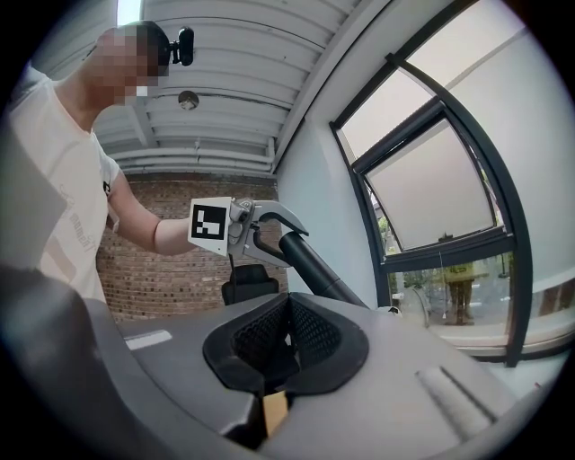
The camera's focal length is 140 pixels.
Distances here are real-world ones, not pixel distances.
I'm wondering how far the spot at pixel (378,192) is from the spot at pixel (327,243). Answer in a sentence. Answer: In the real scene, the spot at pixel (327,243) and the spot at pixel (378,192) are separated by 0.64 metres, point to point.
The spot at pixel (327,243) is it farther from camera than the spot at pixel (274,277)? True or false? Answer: false
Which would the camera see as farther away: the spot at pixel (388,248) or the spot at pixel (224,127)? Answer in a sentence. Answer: Between the spot at pixel (388,248) and the spot at pixel (224,127), the one lying at greater depth is the spot at pixel (224,127).
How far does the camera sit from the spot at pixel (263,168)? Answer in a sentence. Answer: The image puts the spot at pixel (263,168) at a depth of 1.79 metres.
